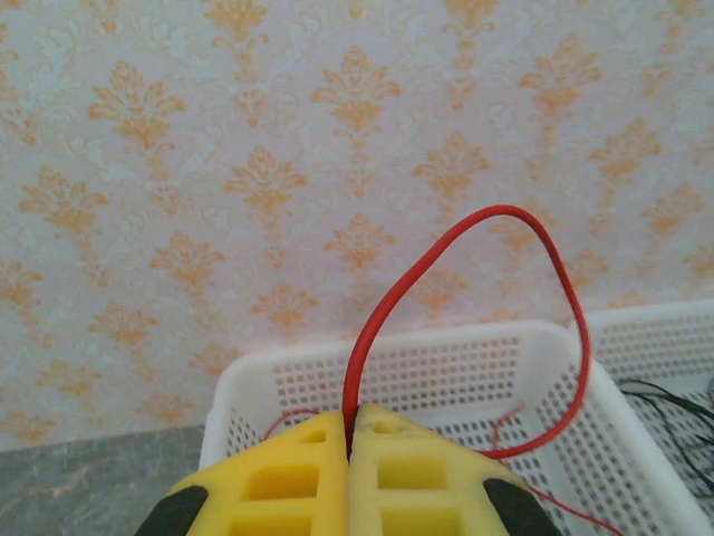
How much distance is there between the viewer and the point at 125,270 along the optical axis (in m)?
0.354

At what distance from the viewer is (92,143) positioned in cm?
28.8

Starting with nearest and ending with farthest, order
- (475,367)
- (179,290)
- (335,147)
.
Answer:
(335,147) → (179,290) → (475,367)

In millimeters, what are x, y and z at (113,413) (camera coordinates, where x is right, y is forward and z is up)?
(-251, 459, -152)

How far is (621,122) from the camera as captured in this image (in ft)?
1.082

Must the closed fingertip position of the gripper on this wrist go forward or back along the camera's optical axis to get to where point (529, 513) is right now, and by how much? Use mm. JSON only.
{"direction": "back", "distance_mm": 38}

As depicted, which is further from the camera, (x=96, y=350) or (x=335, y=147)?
(x=96, y=350)

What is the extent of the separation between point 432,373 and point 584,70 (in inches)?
11.82

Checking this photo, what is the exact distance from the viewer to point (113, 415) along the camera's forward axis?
0.462 metres

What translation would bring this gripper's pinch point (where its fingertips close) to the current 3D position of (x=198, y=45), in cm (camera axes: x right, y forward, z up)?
(-9.3, 16.7, 16.9)

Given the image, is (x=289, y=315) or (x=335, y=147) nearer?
(x=335, y=147)

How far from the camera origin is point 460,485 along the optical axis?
0.208ft

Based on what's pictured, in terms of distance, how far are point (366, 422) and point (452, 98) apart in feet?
0.892

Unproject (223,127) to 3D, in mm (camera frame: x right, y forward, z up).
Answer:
(-86, 293, 95)

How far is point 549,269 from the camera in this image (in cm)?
41.8

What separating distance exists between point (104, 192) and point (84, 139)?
0.040 metres

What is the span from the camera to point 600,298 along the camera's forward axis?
0.454m

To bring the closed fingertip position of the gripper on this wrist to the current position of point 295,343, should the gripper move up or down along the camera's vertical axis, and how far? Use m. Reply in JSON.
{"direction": "down", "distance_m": 0.038}

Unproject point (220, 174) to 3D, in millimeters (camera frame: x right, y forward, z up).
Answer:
(-94, 314, 68)

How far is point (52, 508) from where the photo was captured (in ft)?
1.384

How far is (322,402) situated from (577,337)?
26.4 centimetres

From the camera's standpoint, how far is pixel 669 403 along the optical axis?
0.481 meters

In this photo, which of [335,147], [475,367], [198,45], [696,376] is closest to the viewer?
[198,45]

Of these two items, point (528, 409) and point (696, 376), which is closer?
point (528, 409)

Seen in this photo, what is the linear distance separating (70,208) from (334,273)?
20.6cm

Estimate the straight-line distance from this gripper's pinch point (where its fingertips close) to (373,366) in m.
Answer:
0.357

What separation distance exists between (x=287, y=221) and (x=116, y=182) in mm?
124
